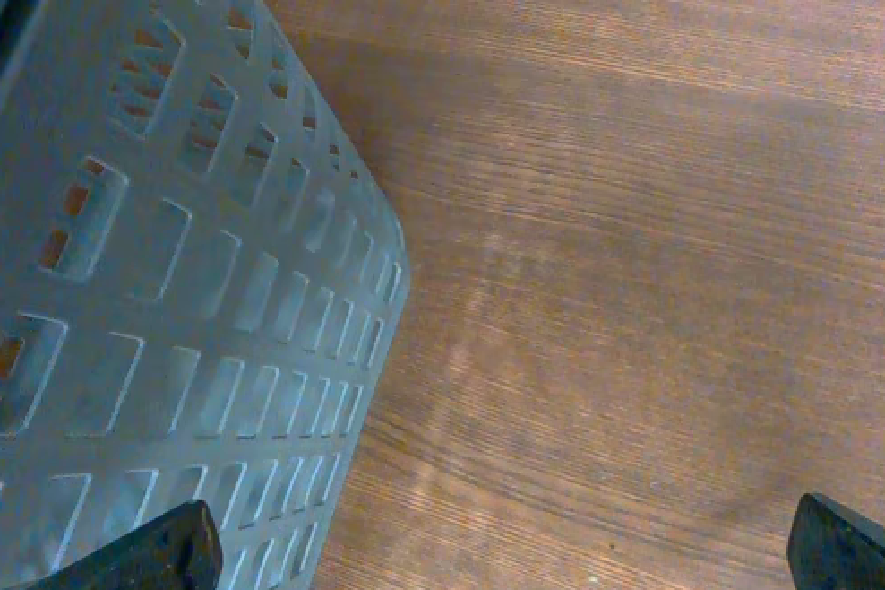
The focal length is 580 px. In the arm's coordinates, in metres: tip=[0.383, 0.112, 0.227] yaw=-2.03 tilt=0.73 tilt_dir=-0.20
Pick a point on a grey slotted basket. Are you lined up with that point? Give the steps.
Grey slotted basket: pixel (171, 253)
Spot straight below the gripper: (602, 489)
Offset right in the image ~ -0.099 m
Offset up in the image ~ 0.065 m
Image right, in the arm's axes = (cos(yaw), sin(yaw)) = (cos(-2.03), sin(-2.03)) = (-0.443, -0.896)
Image up, in the arm's axes = (-sin(yaw), cos(yaw)) = (0.896, -0.443)
Move = offset right * image right + offset up * image up = -0.099 * (-0.443, -0.896) + 0.065 * (0.896, -0.443) = (0.102, 0.060) m
Goal = tip + move = (0.383, 0.112) + (0.102, 0.060) = (0.485, 0.172) m
Length of the move = sqrt(0.102**2 + 0.060**2) = 0.118 m
Lined up (within 0.02 m)? 0.118 >= 0.02, so no
